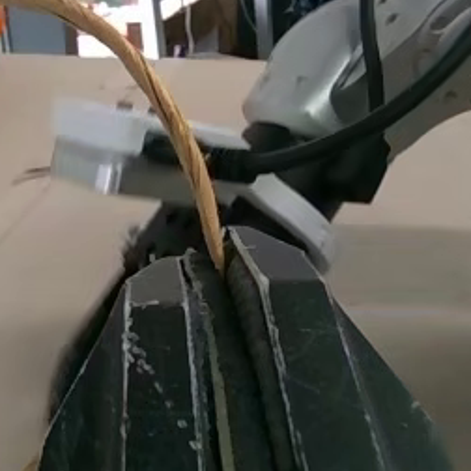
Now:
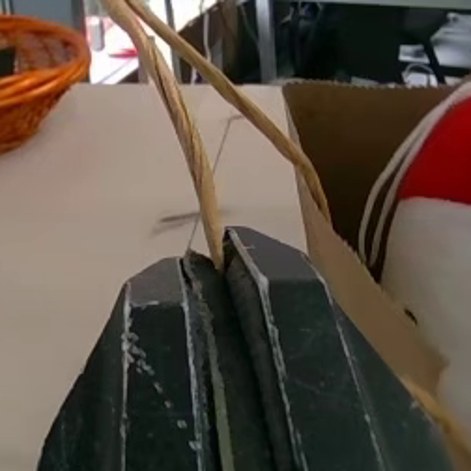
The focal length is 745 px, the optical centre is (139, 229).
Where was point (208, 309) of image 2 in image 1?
on the gripper
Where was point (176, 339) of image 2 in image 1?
on the gripper
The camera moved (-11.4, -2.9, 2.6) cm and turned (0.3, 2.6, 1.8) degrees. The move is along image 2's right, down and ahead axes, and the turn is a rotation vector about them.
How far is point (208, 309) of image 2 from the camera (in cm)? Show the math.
Same point in image 1: it moves with the camera, so can't triangulate
Depth ≈ 8.0 cm
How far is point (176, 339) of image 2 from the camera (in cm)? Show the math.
Same point in image 1: it moves with the camera, so can't triangulate
Depth ≈ 6.9 cm
